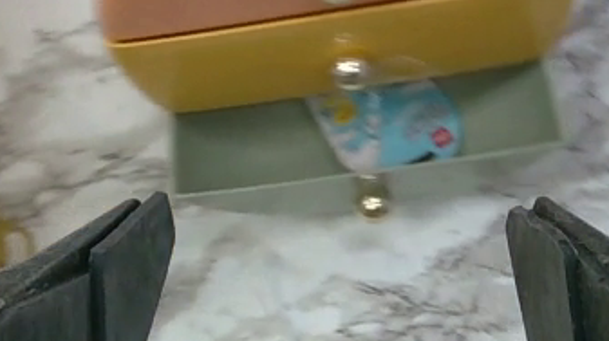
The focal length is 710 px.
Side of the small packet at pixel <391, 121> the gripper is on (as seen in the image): left
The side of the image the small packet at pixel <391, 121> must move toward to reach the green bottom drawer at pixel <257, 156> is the left.
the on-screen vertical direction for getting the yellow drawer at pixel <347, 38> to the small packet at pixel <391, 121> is down
